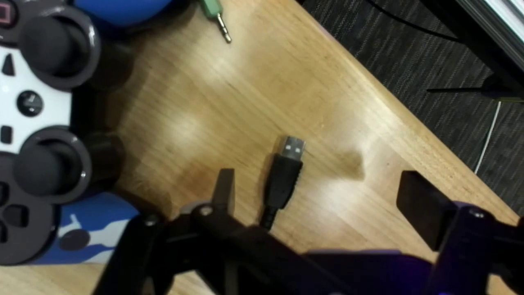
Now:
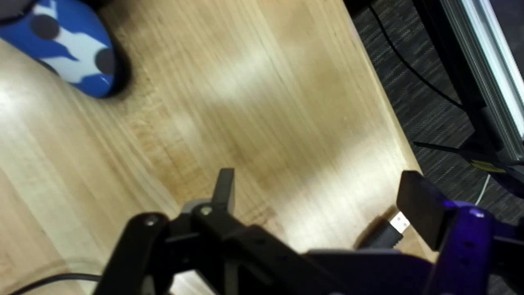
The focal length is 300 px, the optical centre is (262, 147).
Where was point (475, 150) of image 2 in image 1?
[501, 89]
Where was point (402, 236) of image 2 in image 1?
hidden
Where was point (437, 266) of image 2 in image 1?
on the gripper
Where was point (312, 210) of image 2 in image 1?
hidden
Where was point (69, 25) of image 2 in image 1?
[92, 224]
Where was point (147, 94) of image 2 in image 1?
hidden
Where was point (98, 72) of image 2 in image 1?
hidden
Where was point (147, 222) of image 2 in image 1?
on the gripper
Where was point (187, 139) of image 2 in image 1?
hidden
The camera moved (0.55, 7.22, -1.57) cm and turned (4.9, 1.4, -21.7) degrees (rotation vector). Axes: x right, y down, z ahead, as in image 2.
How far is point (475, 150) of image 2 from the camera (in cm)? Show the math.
In image 1: (501, 89)
Lens distortion: small
Without the rotation = (501, 89) rotated by (-4.9, -1.4, 21.7) degrees = (489, 204)
Disparity in y = 204 − 150 = 54 px
Pixels from centre = 204 − 147 = 57 px
Depth = (focal length × move down − pixels from centre × move ahead) / disparity = (300 × 7.22 − 57 × (-1.57)) / 54 = (2166 − (-89.49)) / 54 = 2255.49 / 54 = 41.8 cm
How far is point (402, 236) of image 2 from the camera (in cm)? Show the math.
In image 1: hidden, so can't triangulate
Depth ≈ 21.1 cm
